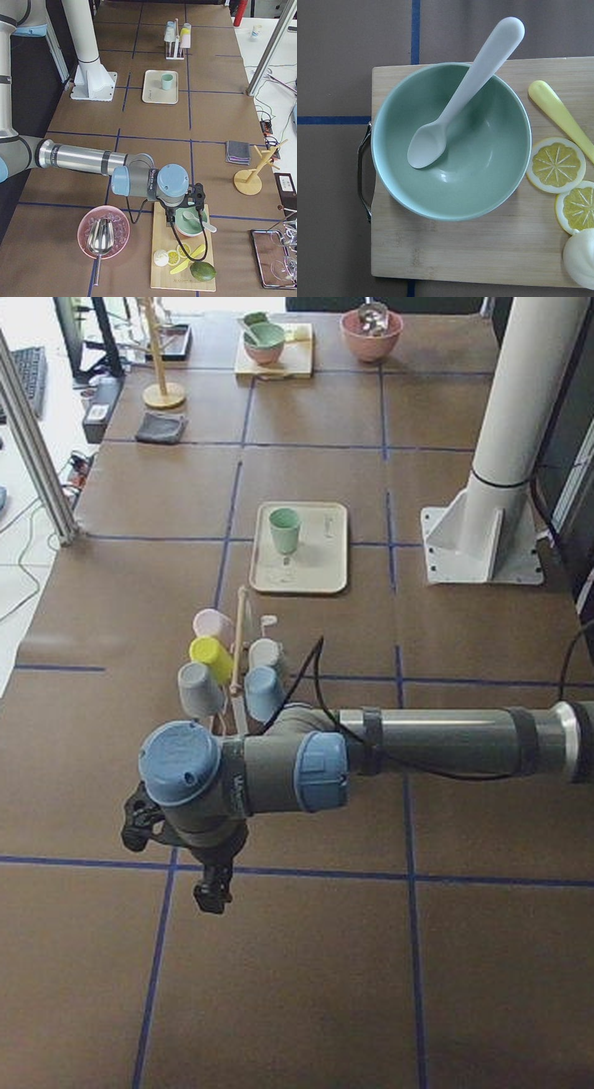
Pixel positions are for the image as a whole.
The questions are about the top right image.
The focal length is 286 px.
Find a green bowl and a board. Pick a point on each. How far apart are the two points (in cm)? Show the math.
Green bowl: pixel (451, 142), depth ~ 29.7 cm
Board: pixel (462, 253), depth ~ 31.3 cm
Offset in the image plane ~ 12.2 cm
Depth offset = 31.3 - 29.7 = 1.6 cm
Straight-line distance = sqrt(offset in the image plane**2 + depth offset**2) = sqrt(12.2**2 + 1.6**2) = 12.3 cm
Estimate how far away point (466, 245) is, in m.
0.312
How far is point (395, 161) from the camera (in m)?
0.284
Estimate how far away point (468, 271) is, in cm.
31.1
